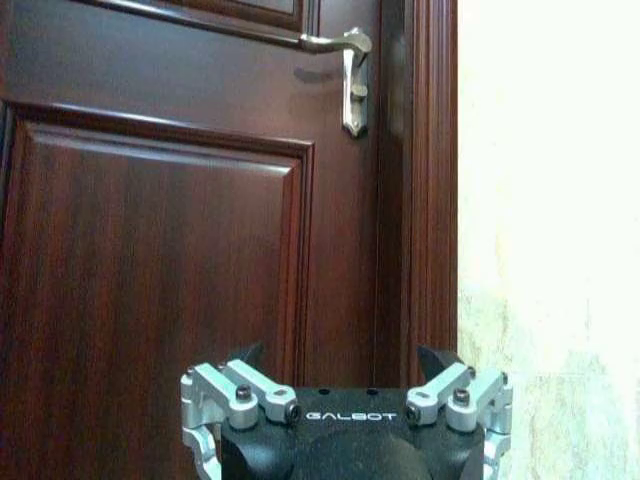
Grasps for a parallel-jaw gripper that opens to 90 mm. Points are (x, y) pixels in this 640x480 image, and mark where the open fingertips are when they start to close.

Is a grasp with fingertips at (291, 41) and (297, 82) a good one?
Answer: No

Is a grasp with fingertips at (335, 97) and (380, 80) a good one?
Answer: No

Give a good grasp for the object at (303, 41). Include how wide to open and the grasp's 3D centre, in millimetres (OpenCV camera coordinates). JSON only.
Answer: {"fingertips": [[333, 72], [351, 30]], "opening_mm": 68, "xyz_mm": [28, -241, 549]}

